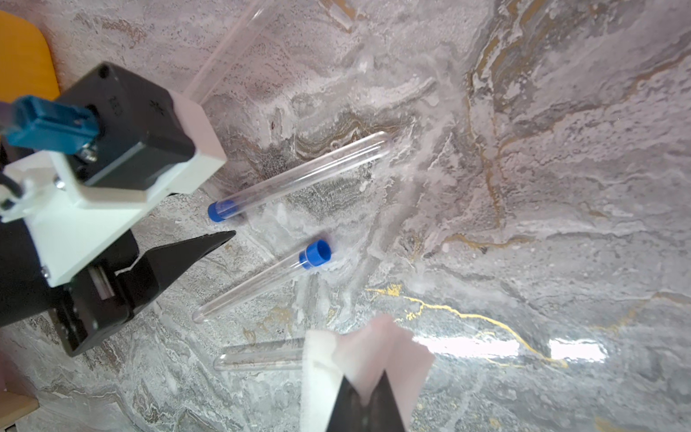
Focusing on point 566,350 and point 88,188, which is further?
point 566,350

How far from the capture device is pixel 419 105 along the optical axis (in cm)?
17.4

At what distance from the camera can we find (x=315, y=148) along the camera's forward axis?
211 mm

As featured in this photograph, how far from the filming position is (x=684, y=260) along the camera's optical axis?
0.13 m

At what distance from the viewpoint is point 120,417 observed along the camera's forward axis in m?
0.40

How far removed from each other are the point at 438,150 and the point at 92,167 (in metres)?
0.15

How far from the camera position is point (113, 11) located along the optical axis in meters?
0.30

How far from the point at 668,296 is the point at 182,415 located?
0.41m

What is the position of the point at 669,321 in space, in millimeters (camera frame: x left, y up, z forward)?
(-151, -46, 132)

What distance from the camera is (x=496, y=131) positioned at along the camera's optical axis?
0.16 m

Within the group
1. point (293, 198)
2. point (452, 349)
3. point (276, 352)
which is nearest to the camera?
point (452, 349)

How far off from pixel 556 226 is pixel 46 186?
8.89 inches

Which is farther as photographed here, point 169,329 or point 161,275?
point 169,329

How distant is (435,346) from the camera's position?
18.7 centimetres

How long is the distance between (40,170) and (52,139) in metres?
0.04

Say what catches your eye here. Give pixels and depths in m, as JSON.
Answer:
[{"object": "white wipe", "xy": [366, 351], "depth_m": 0.086}]

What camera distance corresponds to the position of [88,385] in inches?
16.74

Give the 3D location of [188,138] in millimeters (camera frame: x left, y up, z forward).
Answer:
(61, 28, 121)
